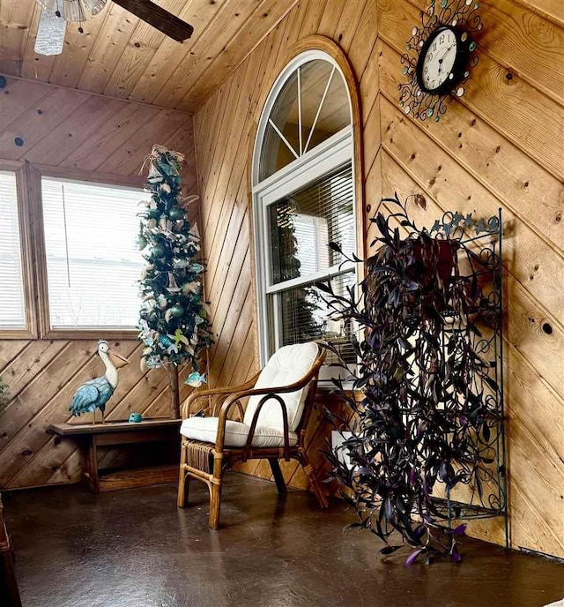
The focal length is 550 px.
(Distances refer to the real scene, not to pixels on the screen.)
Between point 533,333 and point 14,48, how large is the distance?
3.95 metres

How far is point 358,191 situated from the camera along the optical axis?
9.99 feet

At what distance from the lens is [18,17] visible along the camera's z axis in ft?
11.9

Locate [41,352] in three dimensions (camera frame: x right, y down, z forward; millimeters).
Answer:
(-1835, 374, 4234)

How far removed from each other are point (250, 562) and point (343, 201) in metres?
2.05

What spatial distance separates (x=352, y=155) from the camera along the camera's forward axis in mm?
3176

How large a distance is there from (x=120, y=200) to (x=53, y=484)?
7.67 feet

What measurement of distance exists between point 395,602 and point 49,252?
12.1 feet

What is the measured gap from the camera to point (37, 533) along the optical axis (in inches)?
110

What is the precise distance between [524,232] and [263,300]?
221 cm

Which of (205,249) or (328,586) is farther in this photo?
(205,249)

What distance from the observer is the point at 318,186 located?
3.57 meters

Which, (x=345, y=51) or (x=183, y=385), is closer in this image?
(x=345, y=51)

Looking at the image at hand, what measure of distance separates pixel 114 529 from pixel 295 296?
1835 millimetres

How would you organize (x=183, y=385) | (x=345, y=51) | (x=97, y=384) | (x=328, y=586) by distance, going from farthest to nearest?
(x=183, y=385) → (x=97, y=384) → (x=345, y=51) → (x=328, y=586)

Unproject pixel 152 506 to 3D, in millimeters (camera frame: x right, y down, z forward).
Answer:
(-762, 1191, 3248)

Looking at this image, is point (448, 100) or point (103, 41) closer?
point (448, 100)

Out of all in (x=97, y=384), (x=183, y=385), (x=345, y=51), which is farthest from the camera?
(x=183, y=385)

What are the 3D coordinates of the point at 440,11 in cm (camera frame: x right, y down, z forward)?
(72, -132, 252)

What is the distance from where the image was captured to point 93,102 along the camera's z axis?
15.3 feet

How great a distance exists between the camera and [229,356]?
177 inches

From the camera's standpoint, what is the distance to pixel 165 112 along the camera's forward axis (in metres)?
4.95

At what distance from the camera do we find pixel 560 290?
80.7 inches
